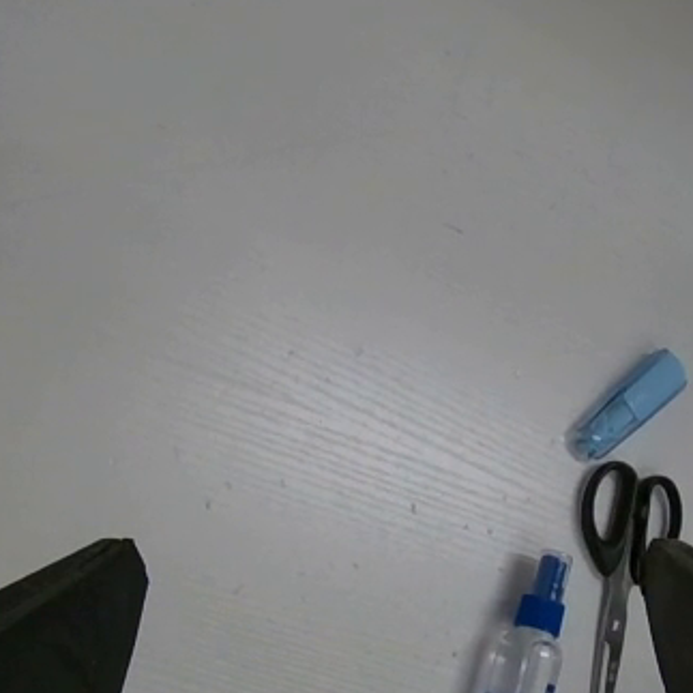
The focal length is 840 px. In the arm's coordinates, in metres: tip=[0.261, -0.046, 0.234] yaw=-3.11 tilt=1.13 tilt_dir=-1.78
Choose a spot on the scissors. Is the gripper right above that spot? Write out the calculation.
Scissors: at (616, 550)
Spot straight below the gripper: (174, 592)
Error right in the image ≈ 0.227 m
Error up in the image ≈ 0.023 m
Image right, in the arm's axes = (cos(yaw), sin(yaw)) = (cos(-3.11), sin(-3.11)) = (-1.000, -0.032)
Image up, in the arm's axes = (-sin(yaw), cos(yaw)) = (0.032, -1.000)
Move = error right × image right + error up × image up = 0.227 × (-1.000, -0.032) + 0.023 × (0.032, -1.000) = (-0.226, -0.030) m
New position = tip + move = (0.261, -0.046) + (-0.226, -0.030) = (0.035, -0.076) m
Length of the move = √((-0.226)² + (-0.030)²) = 0.228 m
Lined up (within 0.02 m)? 0.228 ≥ 0.02, so no
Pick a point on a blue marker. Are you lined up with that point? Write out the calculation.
Blue marker: at (655, 382)
Spot straight below the gripper: (174, 592)
Error right in the image ≈ 0.252 m
Error up in the image ≈ 0.115 m
Image right, in the arm's axes = (cos(yaw), sin(yaw)) = (cos(-3.11), sin(-3.11)) = (-1.000, -0.032)
Image up, in the arm's axes = (-sin(yaw), cos(yaw)) = (0.032, -1.000)
Move = error right × image right + error up × image up = 0.252 × (-1.000, -0.032) + 0.115 × (0.032, -1.000) = (-0.248, -0.123) m
New position = tip + move = (0.261, -0.046) + (-0.248, -0.123) = (0.013, -0.169) m
Length of the move = √((-0.248)² + (-0.123)²) = 0.277 m
Lined up (within 0.02 m)? 0.277 ≥ 0.02, so no
